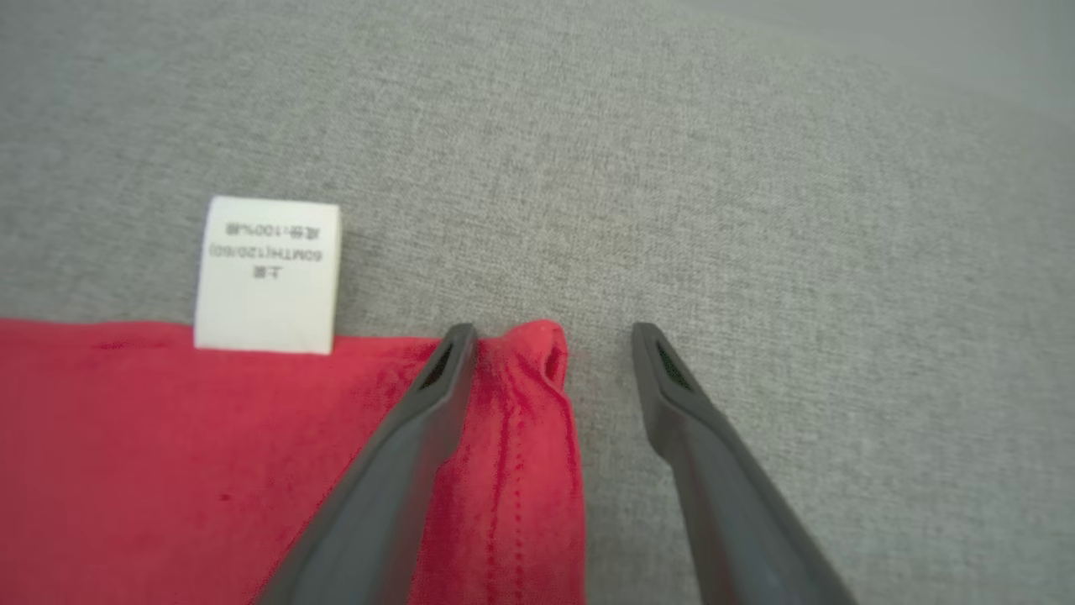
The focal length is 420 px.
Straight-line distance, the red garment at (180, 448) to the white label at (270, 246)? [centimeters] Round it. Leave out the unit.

4

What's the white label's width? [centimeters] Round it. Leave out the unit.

3

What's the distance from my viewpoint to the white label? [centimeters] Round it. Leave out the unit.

9

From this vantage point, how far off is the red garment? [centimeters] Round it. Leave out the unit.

8

